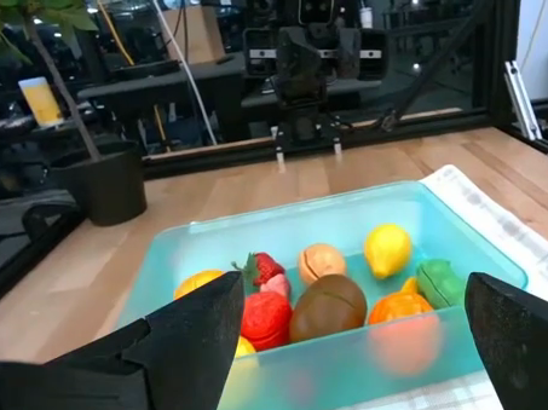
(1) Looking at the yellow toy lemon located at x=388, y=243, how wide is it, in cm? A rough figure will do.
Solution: 4 centimetres
